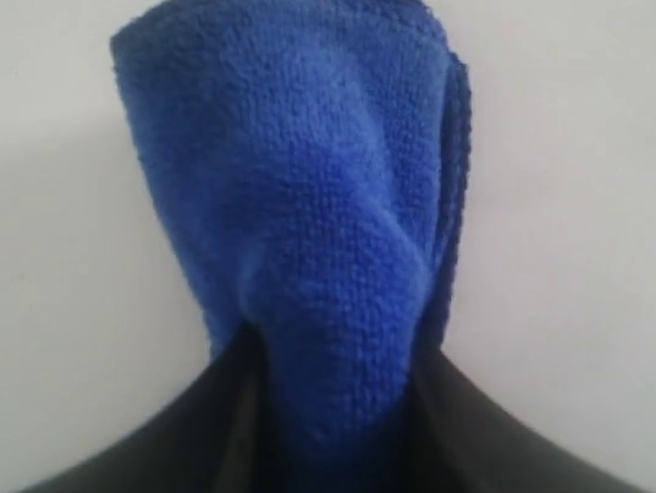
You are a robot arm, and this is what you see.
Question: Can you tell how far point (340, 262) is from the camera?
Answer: 0.096 meters

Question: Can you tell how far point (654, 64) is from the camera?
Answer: 0.151 meters

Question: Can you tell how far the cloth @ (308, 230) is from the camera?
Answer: 0.097 meters

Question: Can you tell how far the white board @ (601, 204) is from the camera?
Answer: 0.150 meters

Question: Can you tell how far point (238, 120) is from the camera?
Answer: 0.099 meters

